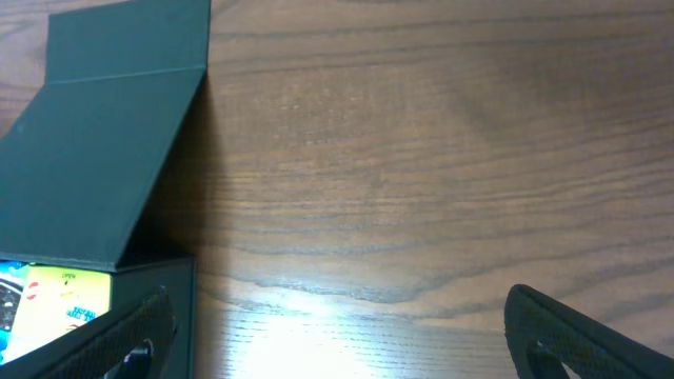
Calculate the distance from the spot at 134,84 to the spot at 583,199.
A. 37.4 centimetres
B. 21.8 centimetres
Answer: A
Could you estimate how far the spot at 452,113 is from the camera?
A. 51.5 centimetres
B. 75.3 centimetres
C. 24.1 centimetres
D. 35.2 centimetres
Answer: C
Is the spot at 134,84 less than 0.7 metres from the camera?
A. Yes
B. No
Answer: A
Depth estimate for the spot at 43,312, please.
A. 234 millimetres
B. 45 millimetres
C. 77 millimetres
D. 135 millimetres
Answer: A
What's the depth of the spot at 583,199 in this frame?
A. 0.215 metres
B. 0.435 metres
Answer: A
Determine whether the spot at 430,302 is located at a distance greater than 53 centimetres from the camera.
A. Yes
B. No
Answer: B
